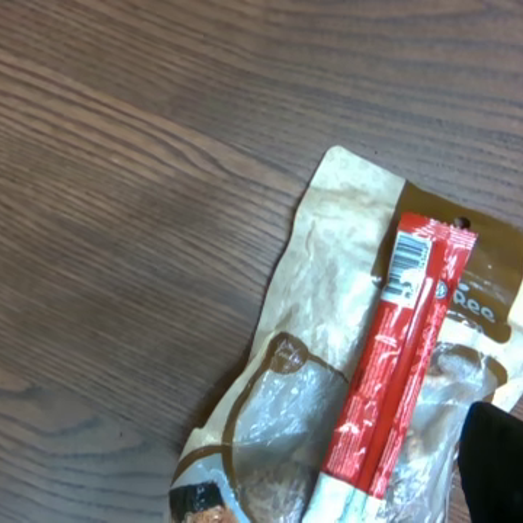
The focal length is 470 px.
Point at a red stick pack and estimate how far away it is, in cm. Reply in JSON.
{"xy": [433, 246], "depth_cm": 21.4}
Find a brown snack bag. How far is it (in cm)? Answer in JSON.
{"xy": [515, 334], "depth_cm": 22.4}
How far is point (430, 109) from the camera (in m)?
0.251
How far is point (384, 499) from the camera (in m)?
0.207
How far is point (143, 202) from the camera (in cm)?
26.0
